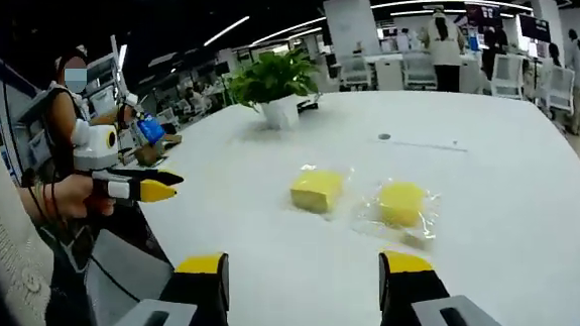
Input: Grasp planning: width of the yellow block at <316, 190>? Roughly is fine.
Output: around 10 cm
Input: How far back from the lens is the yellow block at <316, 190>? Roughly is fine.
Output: around 40 cm
